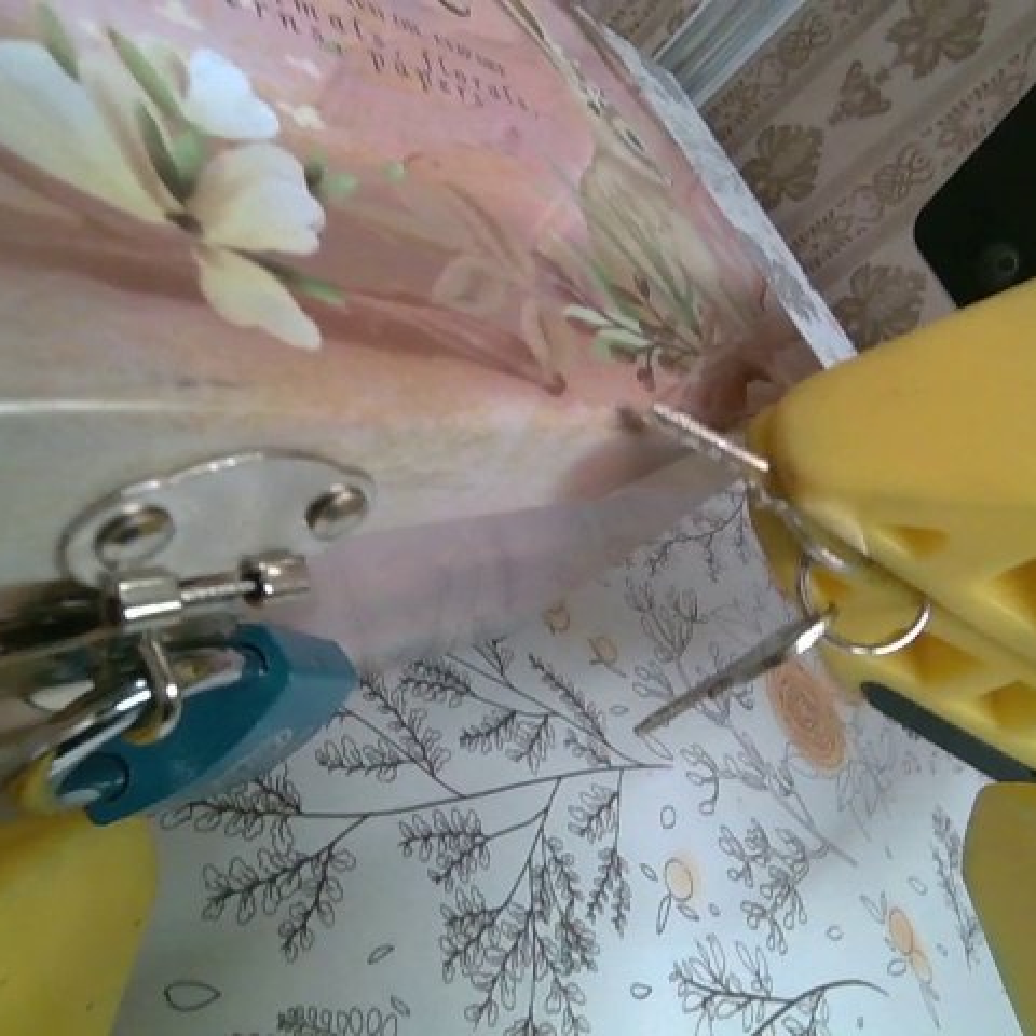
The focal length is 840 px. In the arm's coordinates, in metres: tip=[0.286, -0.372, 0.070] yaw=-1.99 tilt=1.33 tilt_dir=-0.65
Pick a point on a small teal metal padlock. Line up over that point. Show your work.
Small teal metal padlock: pixel (249, 717)
Going straight down, the gripper lands at: (313, 949)
Gap right in the image ≈ -0.035 m
Gap up in the image ≈ 0.003 m
Image right, in the arm's axes = (cos(yaw), sin(yaw)) = (cos(-1.99), sin(-1.99)) = (-0.407, -0.913)
Image up, in the arm's axes = (-sin(yaw), cos(yaw)) = (0.913, -0.407)
Move = gap right * image right + gap up * image up = -0.035 * (-0.407, -0.913) + 0.003 * (0.913, -0.407) = (0.017, 0.031) m
Goal = tip + move = (0.286, -0.372) + (0.017, 0.031) = (0.303, -0.341) m
Length of the move = sqrt(0.017^2 + 0.031^2) = 0.035 m
Lined up already (within 0.02 m)? 0.035 >= 0.02, so no
